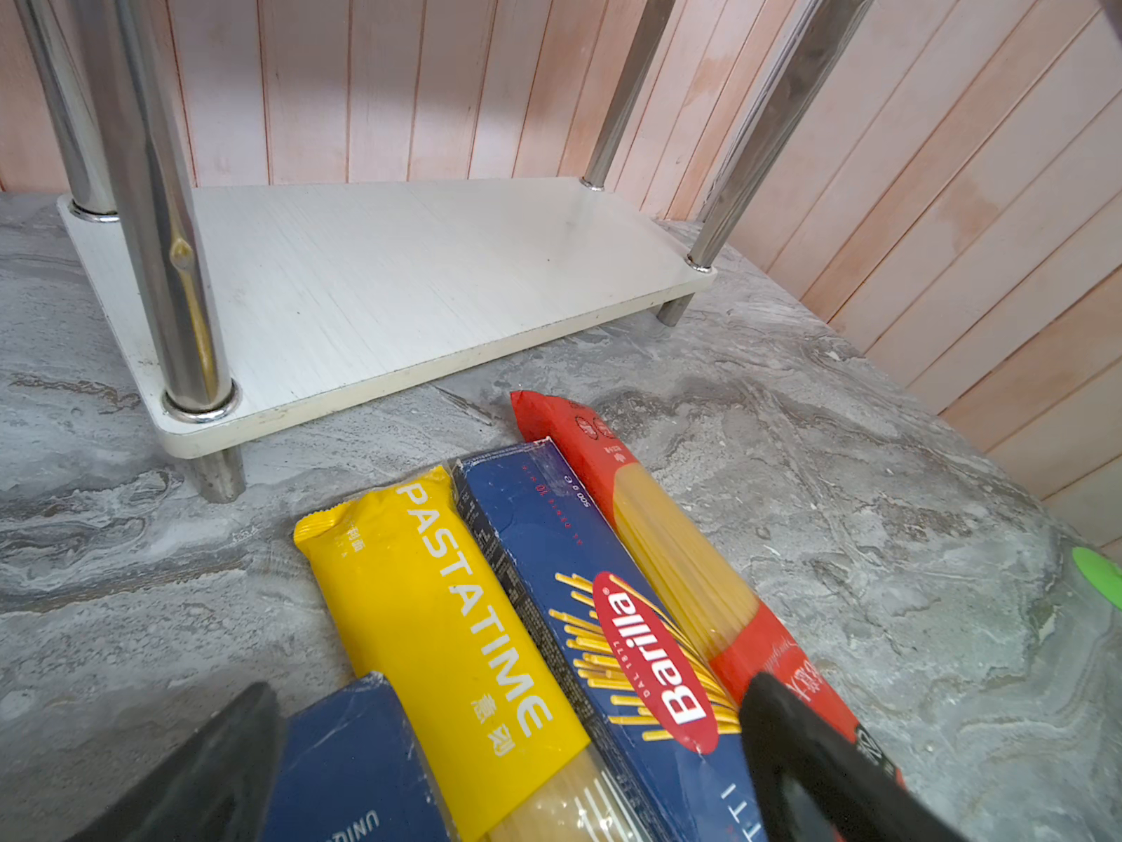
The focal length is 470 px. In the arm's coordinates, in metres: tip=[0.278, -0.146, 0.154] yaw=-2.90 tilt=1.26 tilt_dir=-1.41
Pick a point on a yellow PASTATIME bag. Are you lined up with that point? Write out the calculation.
Yellow PASTATIME bag: at (427, 621)
Spot straight below the gripper: (446, 789)
Gap right in the picture ~ -0.008 m
Gap up in the picture ~ 0.067 m
Picture right, in the arm's axes = (cos(yaw), sin(yaw)) = (cos(-2.90), sin(-2.90)) = (-0.971, -0.239)
Picture up, in the arm's axes = (-sin(yaw), cos(yaw)) = (0.239, -0.971)
Move = gap right * picture right + gap up * picture up = -0.008 * (-0.971, -0.239) + 0.067 * (0.239, -0.971) = (0.024, -0.063) m
New position = tip + move = (0.278, -0.146) + (0.024, -0.063) = (0.302, -0.209) m
Length of the move = sqrt(0.024**2 + (-0.063)**2) = 0.067 m
Lined up (within 0.02 m)? 0.067 >= 0.02, so no
